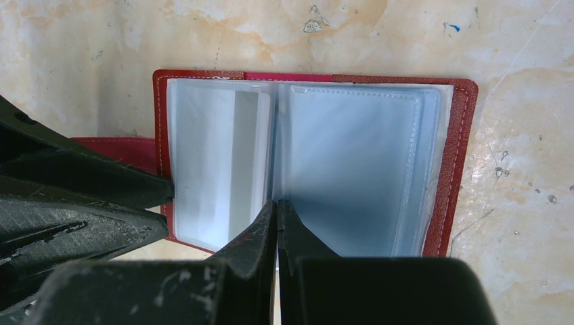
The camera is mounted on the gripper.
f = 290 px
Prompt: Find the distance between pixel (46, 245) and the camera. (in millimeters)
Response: 128 millimetres

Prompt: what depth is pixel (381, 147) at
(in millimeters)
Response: 124 millimetres

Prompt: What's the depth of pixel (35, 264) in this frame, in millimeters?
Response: 132 millimetres

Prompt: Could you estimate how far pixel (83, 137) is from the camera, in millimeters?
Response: 201 millimetres

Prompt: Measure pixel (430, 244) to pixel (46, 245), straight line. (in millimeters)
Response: 171 millimetres

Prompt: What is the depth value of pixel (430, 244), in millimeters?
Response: 129 millimetres

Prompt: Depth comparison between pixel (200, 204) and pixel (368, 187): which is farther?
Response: pixel (200, 204)

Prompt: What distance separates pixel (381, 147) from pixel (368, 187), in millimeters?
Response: 18 millimetres

